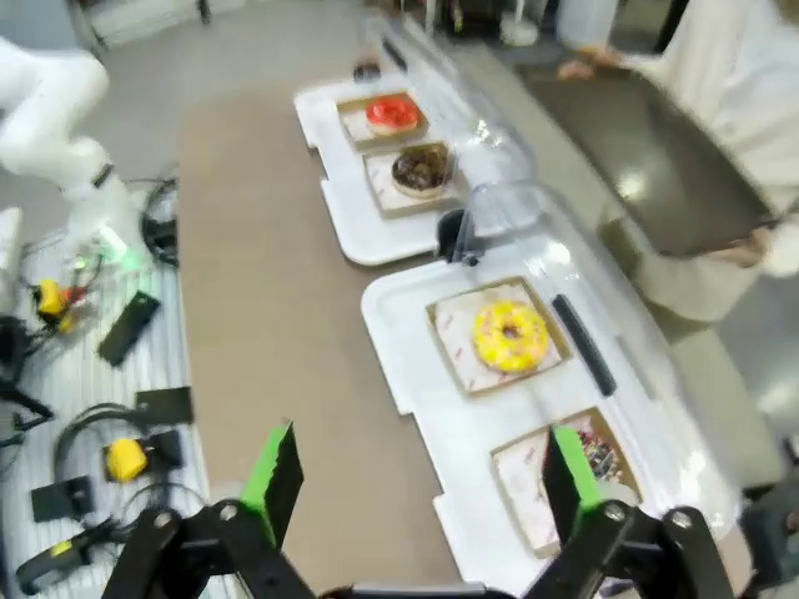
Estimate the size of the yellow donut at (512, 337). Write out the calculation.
Physical size ~ 9.3 cm
Opposite edges: (473, 336), (548, 336)
Size in the image = 548 - 473 = 75 px
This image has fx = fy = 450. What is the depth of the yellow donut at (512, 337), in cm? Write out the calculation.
Depth = focal length * physical size / size in the image = 450 * 9.3 / 75 = 55.8 cm
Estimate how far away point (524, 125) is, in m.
2.200
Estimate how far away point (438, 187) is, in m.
0.671
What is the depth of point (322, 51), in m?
2.491
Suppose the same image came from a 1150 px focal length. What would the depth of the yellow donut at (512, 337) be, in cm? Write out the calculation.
Depth = focal length * physical size / size in the image = 1150 * 9.3 / 75 = 142.6 cm
